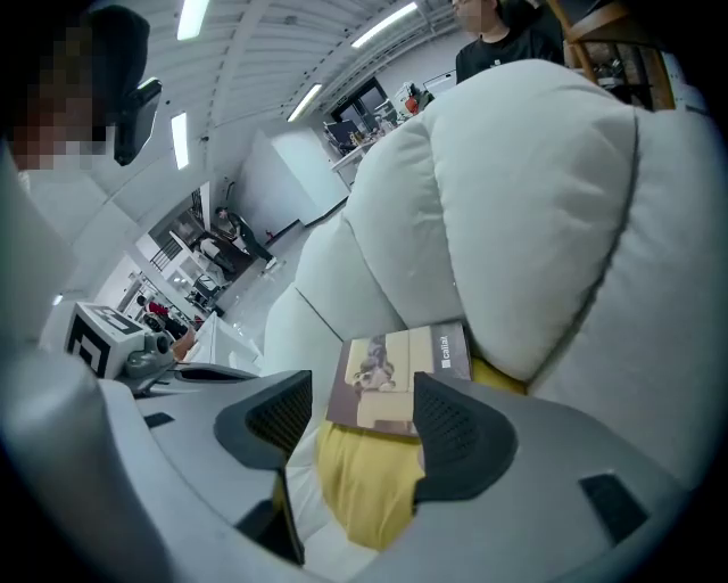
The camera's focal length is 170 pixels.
**How far is the spot at x=407, y=444 from me, looking through this camera, in centimetres? Format: JSON**
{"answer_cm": 19.2}

**what depth is the spot at x=412, y=235 at
Report lengths in centimetres. Format: JSON**
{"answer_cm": 22.4}

**Okay, the spot at x=514, y=235 versus the spot at x=471, y=224: which one's closer to the camera? Format: JSON**
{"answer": "spot at x=514, y=235"}

**Straight-line distance, the spot at x=412, y=235 to the spot at x=471, y=224, in centimetres? Format: JSON**
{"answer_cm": 8.4}

